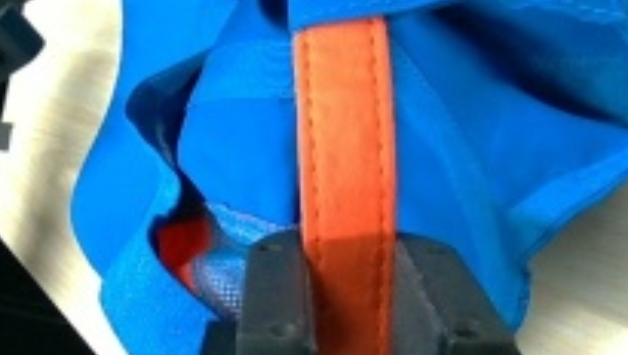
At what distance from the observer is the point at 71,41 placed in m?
0.389

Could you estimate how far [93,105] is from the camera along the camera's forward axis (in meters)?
0.350

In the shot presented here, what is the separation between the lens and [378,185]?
9.9cm

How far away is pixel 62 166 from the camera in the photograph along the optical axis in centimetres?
37.2

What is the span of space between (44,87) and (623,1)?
0.387 metres

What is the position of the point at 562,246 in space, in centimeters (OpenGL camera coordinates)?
(5.1, -1.4, -13.7)

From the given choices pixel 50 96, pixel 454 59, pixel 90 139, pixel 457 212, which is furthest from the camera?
pixel 50 96

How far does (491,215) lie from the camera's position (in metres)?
0.103

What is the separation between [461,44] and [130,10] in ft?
0.677

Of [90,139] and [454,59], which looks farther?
[90,139]

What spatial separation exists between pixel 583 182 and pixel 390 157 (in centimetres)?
2.8

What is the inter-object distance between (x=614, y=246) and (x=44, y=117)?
1.190 ft

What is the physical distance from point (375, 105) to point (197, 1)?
178 mm

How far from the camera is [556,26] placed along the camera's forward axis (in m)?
0.101

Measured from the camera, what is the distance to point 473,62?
0.385 feet

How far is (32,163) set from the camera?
415 millimetres

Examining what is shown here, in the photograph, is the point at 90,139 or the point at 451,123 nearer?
the point at 451,123

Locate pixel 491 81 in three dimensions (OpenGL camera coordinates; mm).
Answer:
(29, 15, -112)

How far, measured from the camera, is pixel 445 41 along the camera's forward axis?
0.126 meters

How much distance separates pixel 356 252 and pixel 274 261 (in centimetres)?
1.3

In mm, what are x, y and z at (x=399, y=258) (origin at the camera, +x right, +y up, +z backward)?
(12, -12, -97)

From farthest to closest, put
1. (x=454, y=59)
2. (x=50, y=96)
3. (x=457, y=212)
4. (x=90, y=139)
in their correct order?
(x=50, y=96), (x=90, y=139), (x=454, y=59), (x=457, y=212)

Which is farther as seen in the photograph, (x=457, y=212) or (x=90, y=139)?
(x=90, y=139)
